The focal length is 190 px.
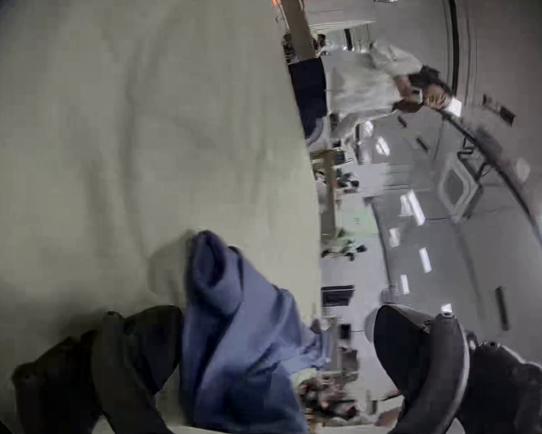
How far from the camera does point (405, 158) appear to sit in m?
6.735

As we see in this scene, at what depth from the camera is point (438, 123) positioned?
15.871 feet

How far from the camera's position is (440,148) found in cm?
510.7

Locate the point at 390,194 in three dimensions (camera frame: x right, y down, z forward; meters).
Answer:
(4.958, -0.917, 7.034)

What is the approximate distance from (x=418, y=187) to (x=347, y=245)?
5.073 m

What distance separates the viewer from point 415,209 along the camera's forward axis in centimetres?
483.6

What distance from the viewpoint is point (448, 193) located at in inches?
112.19

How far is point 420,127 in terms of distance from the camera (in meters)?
6.191

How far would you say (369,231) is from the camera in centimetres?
527.0

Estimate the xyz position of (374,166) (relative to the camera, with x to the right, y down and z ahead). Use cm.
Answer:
(407.4, -198.3, 680.7)

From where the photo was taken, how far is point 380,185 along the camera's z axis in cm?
686.0

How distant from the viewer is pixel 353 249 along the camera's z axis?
4.382m

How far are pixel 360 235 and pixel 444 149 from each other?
15.456 feet

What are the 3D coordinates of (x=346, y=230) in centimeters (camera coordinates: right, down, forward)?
(220.7, 39.5, 543.1)
